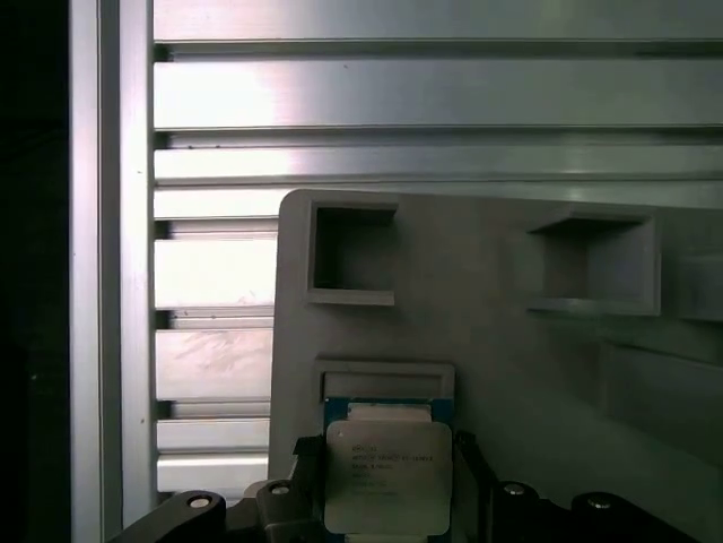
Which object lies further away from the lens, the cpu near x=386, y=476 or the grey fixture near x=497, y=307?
the grey fixture
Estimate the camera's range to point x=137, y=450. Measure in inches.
7.7 in
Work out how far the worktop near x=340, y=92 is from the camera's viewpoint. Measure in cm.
20.0 cm
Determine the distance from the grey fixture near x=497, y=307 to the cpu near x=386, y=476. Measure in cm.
8.6 cm
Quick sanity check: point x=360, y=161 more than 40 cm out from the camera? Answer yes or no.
no
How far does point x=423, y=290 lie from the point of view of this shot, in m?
0.192 m
